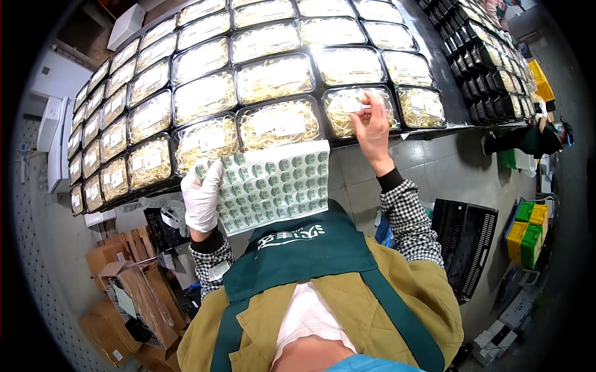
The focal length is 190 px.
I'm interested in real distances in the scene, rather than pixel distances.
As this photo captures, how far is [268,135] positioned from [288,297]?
311 millimetres

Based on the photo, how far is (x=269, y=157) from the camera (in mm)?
276

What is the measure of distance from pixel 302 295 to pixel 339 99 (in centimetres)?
39.5

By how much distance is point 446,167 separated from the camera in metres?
1.454

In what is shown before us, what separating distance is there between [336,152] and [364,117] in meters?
1.058

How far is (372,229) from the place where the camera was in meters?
1.548

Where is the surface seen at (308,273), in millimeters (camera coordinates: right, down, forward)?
(1, 117, 247)

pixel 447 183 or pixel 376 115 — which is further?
pixel 447 183

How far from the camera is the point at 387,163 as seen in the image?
1.222 feet

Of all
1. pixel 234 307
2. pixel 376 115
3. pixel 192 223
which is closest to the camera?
pixel 234 307

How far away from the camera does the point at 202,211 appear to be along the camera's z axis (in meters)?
0.252

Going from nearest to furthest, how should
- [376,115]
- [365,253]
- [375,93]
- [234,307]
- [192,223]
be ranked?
[234,307], [192,223], [365,253], [376,115], [375,93]

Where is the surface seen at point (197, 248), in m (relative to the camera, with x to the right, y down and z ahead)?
(-0.200, 0.108, 0.295)

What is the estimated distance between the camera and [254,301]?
0.216m

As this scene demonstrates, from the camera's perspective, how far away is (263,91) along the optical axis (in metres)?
0.386

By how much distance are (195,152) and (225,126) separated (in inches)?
3.61

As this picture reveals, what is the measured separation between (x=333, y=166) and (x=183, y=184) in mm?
1319

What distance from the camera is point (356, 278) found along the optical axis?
23.8 centimetres

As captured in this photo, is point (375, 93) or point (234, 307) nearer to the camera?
point (234, 307)

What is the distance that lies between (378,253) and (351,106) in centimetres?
32.3

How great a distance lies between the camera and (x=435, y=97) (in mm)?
418

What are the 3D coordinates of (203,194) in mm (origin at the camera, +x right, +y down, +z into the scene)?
(-149, 9, 243)

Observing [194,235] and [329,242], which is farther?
[329,242]
